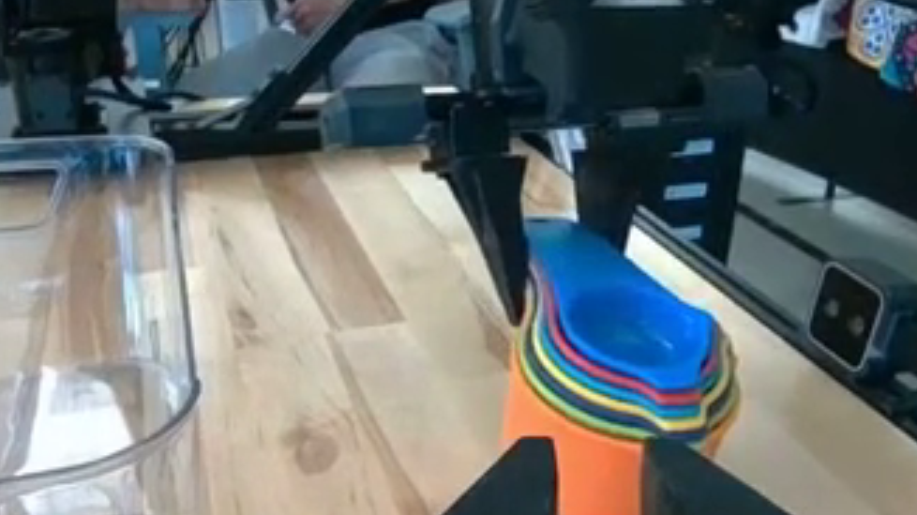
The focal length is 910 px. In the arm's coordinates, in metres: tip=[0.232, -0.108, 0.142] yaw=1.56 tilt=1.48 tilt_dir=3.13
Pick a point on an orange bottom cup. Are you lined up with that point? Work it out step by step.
Orange bottom cup: at (597, 460)
Where the gripper would land if lowered vertically: below the picture
Gap right in the picture ≈ 0.017 m
Gap up in the picture ≈ 0.182 m
Picture right, in the arm's axes = (cos(yaw), sin(yaw)) = (cos(1.56), sin(1.56)) = (0.011, 1.000)
Picture up, in the arm's axes = (-sin(yaw), cos(yaw)) = (-1.000, 0.011)
Move = gap right × picture right + gap up × picture up = 0.017 × (0.011, 1.000) + 0.182 × (-1.000, 0.011) = (-0.182, 0.019) m
Target = tip + move = (0.232, -0.108) + (-0.182, 0.019) = (0.050, -0.089) m
Length of the move = √((-0.182)² + 0.019²) = 0.183 m
Lined up (within 0.02 m)? 0.183 ≥ 0.02, so no
